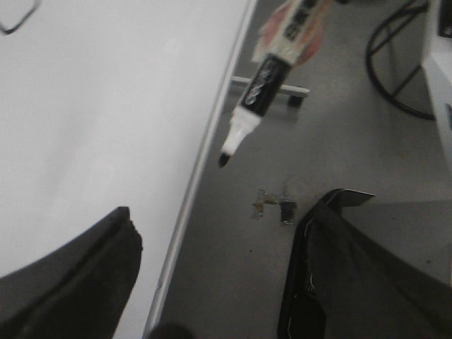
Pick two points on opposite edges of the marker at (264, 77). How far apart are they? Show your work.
True size ≈ 1.4 cm
Endpoints: (255, 72), (280, 86)
Size in pixels = √((280 - 255)² + (86 - 72)²) = 29 px
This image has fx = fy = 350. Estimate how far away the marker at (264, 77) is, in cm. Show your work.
Depth = focal length · true size / size in pixels = 350 · 1.4 / 29 = 16.9 cm
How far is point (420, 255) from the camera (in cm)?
56.8
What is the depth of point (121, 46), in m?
0.356
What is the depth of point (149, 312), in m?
0.383
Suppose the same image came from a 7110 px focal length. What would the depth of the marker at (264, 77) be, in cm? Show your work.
Depth = focal length · true size / size in pixels = 7110 · 1.4 / 29 = 343.2 cm
